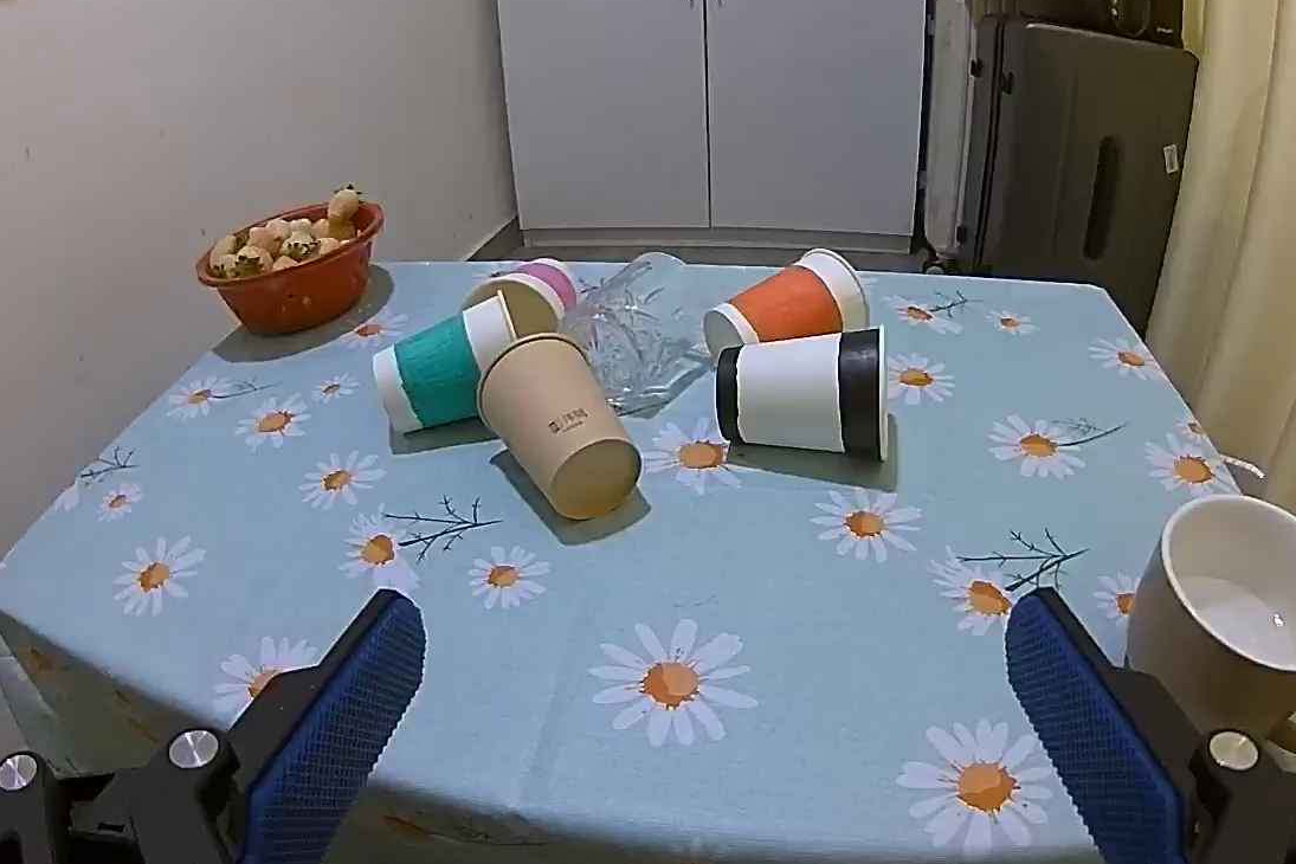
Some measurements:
Horizontal move in the image needed to bring the mug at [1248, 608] to the tan cup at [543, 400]: left.
Toward the mug, the tan cup must move in the image in this vertical direction: down.
